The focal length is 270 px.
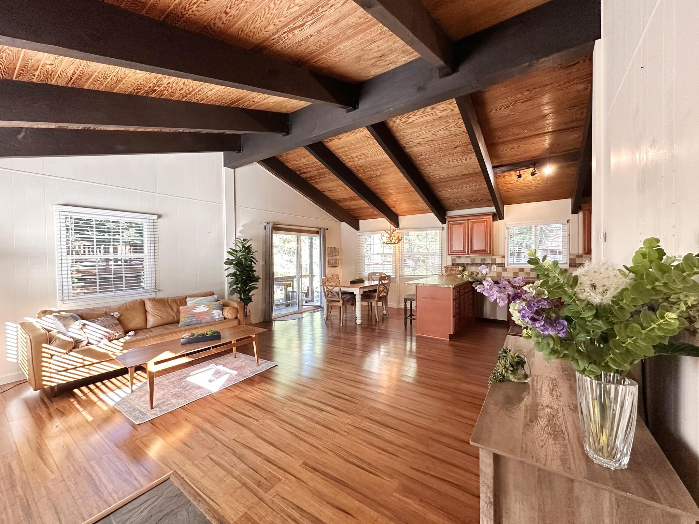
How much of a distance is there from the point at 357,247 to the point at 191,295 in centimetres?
465

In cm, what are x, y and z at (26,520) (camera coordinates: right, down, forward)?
(-180, 144, 153)

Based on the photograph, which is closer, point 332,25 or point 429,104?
point 332,25

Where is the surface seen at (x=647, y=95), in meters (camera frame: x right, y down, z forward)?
(0.95, -0.53, 0.87)

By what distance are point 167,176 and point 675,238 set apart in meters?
5.58

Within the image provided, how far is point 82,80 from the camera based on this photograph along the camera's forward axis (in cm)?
233

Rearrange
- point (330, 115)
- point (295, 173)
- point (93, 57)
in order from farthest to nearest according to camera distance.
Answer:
point (295, 173) > point (330, 115) > point (93, 57)

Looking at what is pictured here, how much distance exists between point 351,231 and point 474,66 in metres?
5.96

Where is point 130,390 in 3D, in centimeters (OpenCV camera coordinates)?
(-240, 141, 301)

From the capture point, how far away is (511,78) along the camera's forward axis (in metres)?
2.43

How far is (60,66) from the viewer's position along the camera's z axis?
2104 mm

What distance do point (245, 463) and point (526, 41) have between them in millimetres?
3855

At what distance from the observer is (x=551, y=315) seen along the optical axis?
0.76 m

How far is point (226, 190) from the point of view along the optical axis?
5336 mm

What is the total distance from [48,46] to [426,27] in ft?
7.88

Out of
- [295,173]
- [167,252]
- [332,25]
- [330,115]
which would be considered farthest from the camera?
[295,173]

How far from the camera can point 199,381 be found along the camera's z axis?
3189 millimetres

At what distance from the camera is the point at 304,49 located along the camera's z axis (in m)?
2.35

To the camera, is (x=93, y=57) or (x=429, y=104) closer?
(x=93, y=57)

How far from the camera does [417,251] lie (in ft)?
23.5

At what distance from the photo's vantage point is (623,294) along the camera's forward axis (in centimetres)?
63

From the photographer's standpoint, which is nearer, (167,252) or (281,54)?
(281,54)

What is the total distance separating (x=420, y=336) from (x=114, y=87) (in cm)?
500
